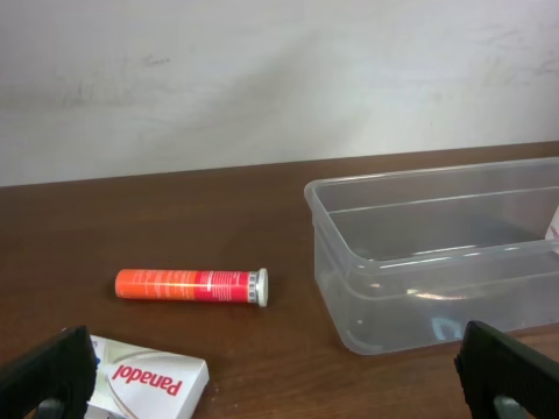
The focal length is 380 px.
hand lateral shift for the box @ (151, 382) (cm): 8.5 to the left
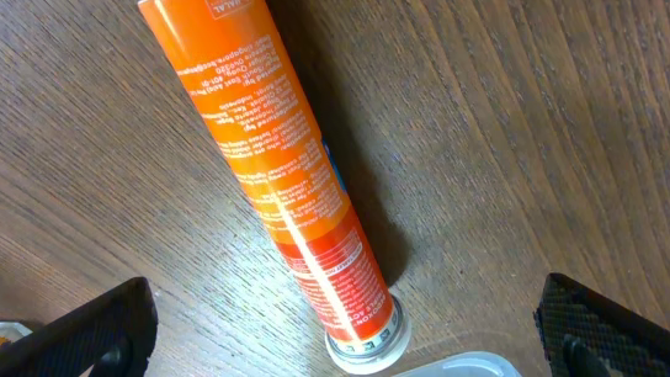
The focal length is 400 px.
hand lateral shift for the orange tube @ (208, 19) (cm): 3.0 to the left
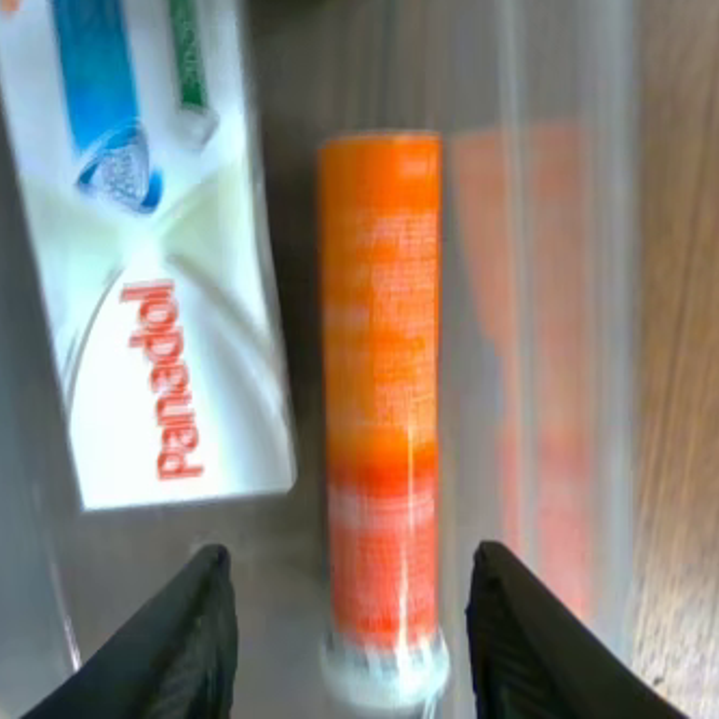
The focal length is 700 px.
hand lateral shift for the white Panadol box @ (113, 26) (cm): 4.9 to the left
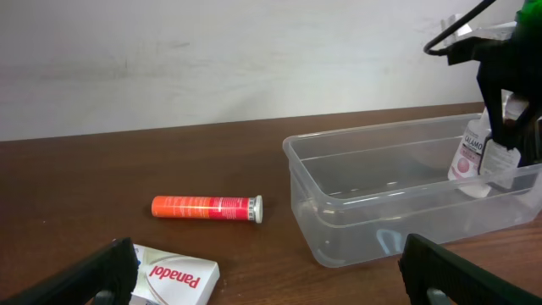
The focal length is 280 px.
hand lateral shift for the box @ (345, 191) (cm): 10.6 to the right
